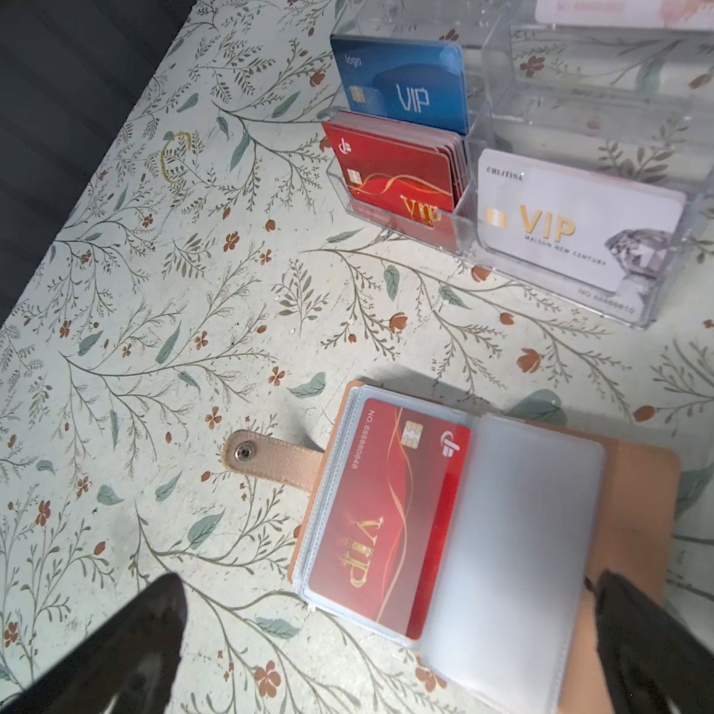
Operator: If I put my fingers on the left side of the blue VIP card at [403, 78], from the camera's view, are they between the blue VIP card at [403, 78] and the white VIP card at [588, 224]?
Robot: no
Operator: Suppose the lens faces north horizontally: is the card holder at [559, 705] more to the west or east of the image centre?
Robot: east
Operator: Ranked by vertical place in the image, with rank 1 nearest the top edge, which of the white VIP card at [588, 224] or the red VIP card at [378, 556] has the lower-numbered rank?
Robot: the white VIP card
Operator: Would the left arm have the shorter reach to the card holder at [559, 705], if arms stood at the photo's left and right edges?
Robot: no
Operator: Which side of the blue VIP card at [403, 78] is the midpoint between the white VIP card at [588, 224] and the blue VIP card at [403, 78], right or left?
Robot: right
